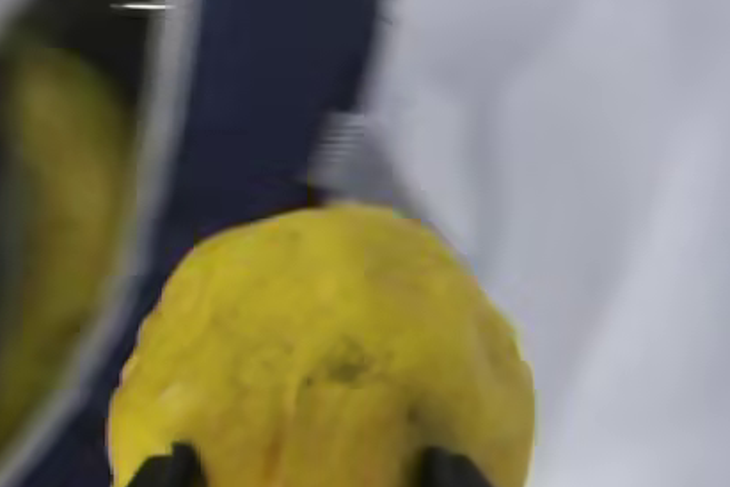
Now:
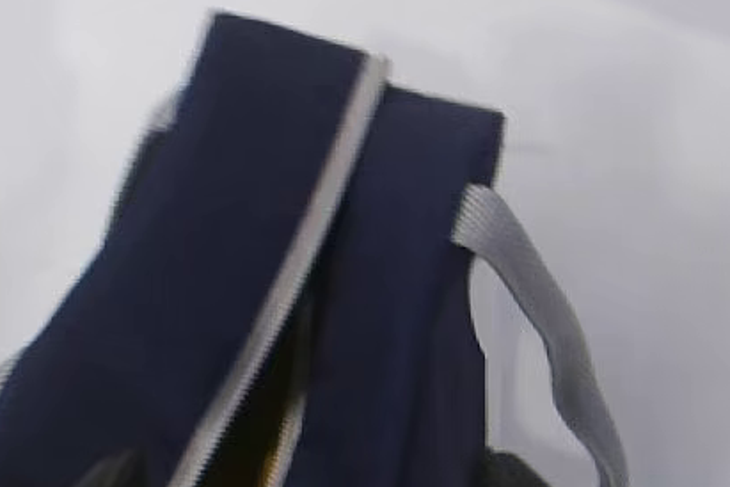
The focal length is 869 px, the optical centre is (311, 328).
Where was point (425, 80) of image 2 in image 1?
out of view
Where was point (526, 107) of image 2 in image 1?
out of view
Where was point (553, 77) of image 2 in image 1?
out of view
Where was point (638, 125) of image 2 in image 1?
out of view
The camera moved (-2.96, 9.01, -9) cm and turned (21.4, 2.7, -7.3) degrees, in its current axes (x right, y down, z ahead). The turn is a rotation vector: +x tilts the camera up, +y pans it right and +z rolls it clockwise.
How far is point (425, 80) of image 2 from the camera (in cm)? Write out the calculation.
Same point in image 1: out of view, so can't triangulate
Depth ~ 54.8 cm
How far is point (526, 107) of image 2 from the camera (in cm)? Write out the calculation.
Same point in image 1: out of view, so can't triangulate
Depth ~ 53.0 cm
